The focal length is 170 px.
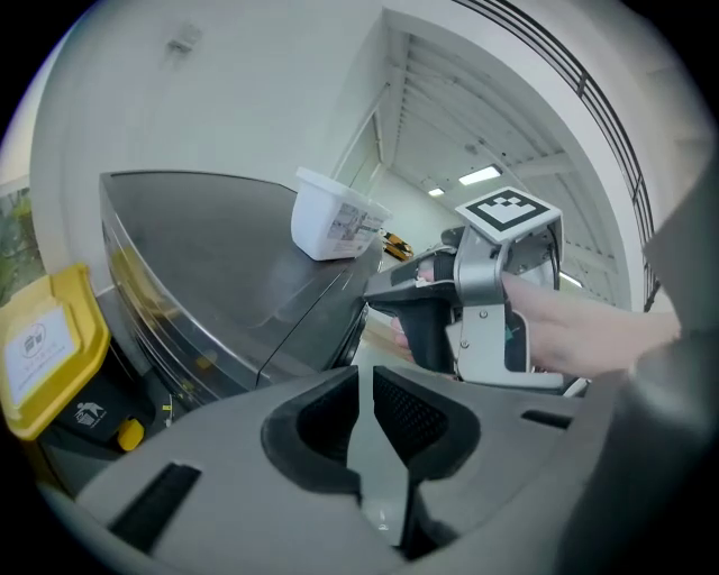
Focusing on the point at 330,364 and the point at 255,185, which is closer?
the point at 330,364

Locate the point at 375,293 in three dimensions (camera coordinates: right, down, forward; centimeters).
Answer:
(1.5, 1.0, 16.5)

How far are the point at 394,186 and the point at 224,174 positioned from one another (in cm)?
520.4

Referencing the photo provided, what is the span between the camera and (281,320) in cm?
11.2

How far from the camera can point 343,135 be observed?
1.413 metres

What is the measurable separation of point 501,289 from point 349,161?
10.391ft

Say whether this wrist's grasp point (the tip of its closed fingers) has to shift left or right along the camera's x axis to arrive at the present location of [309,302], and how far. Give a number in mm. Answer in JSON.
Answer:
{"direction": "left", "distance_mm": 53}

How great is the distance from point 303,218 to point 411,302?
0.499ft

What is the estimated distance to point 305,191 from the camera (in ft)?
0.562

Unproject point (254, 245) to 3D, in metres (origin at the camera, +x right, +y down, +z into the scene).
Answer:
(-0.117, -0.042, 0.166)

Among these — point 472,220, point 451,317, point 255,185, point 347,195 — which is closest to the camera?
point 472,220

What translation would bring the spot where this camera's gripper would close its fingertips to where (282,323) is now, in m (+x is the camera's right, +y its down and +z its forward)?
(-0.063, -0.025, 0.000)

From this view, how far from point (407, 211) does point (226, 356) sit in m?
5.446

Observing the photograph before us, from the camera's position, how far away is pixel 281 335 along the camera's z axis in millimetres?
102

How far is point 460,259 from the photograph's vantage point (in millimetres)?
100

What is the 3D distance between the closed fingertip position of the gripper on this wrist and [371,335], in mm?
1584

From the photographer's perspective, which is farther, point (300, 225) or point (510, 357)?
point (300, 225)

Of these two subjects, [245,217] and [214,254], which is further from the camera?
[245,217]

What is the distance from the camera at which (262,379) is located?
8.6 centimetres

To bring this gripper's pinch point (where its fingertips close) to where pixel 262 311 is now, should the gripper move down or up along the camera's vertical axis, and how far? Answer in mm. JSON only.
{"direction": "up", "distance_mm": 34}

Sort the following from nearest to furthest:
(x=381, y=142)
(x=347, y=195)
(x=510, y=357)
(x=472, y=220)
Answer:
1. (x=510, y=357)
2. (x=472, y=220)
3. (x=347, y=195)
4. (x=381, y=142)

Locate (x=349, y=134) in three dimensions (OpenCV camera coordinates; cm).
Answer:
(-11.9, -166.8, 151.8)

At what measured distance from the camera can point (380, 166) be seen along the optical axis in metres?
4.380

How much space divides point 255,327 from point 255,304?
20 millimetres

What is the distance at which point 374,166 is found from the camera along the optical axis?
13.570 ft

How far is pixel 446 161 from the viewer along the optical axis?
2660 millimetres

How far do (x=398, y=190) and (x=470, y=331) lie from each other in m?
5.469
